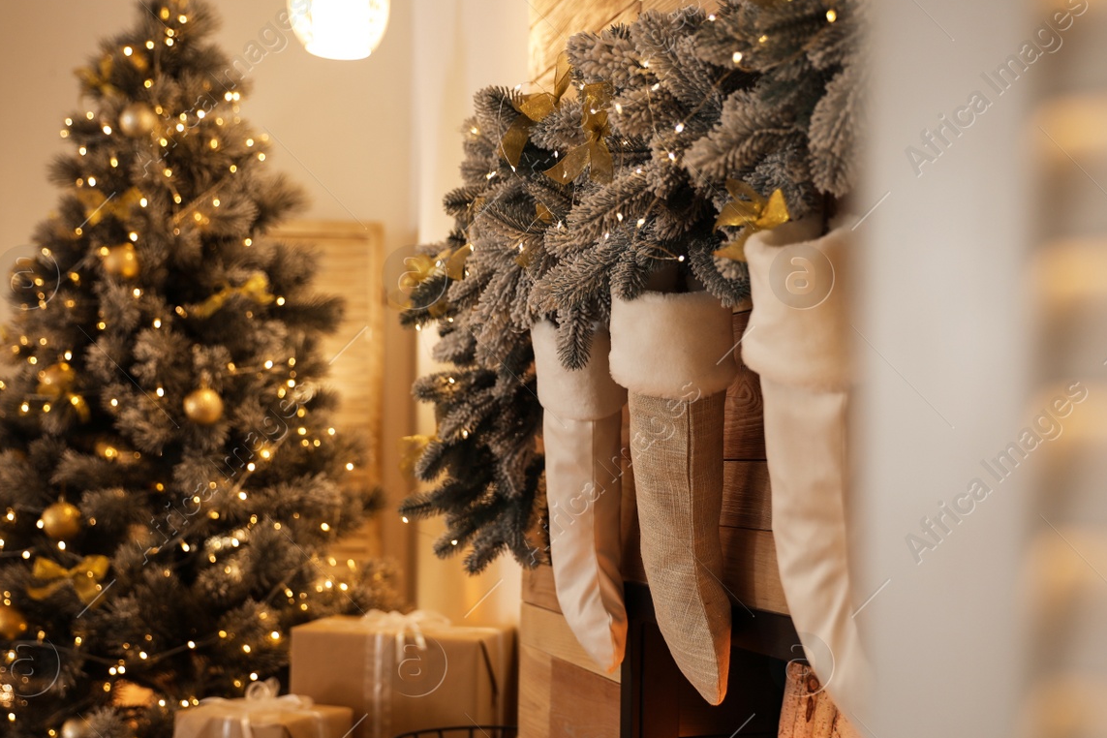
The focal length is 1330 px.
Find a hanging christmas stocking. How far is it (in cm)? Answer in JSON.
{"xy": [809, 442], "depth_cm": 109.7}
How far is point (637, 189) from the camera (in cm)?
118.2
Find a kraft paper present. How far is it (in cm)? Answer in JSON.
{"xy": [403, 685], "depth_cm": 240.7}
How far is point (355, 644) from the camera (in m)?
2.432
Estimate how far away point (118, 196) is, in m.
2.543
